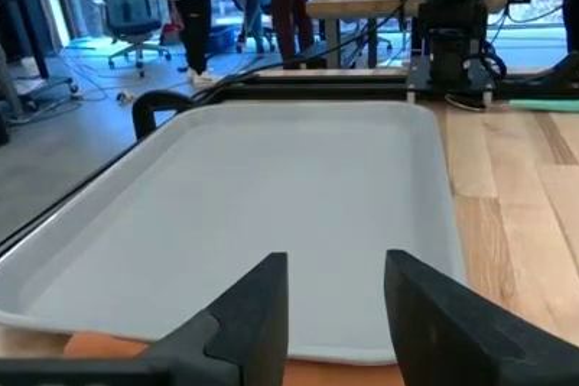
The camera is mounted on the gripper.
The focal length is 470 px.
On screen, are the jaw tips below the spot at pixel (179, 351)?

No.

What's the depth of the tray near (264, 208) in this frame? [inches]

17.6 in.

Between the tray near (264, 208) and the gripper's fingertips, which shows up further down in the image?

The gripper's fingertips.

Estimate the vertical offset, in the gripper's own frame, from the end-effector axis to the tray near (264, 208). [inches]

4.5 in down.

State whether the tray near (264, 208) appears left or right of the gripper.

Left.

